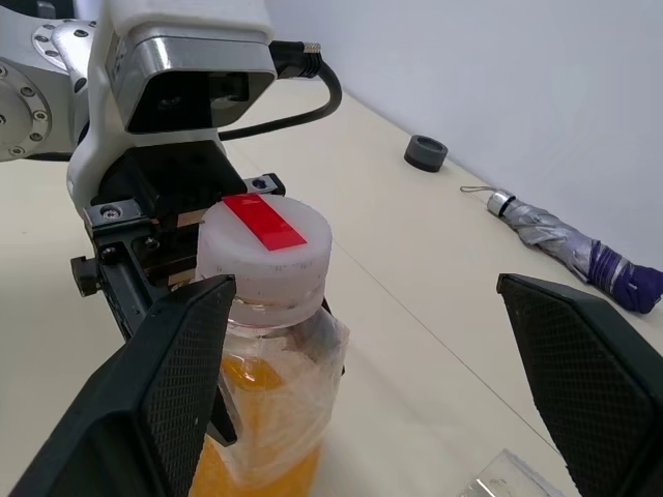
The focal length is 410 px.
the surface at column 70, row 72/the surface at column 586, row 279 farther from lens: The surface at column 586, row 279
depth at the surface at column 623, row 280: 18.9 inches
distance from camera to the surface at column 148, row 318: 2.9 inches
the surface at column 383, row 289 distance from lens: 15.4 inches
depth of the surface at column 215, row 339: 3.4 inches
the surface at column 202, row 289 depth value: 3.4 inches
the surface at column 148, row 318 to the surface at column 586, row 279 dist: 22.3 inches
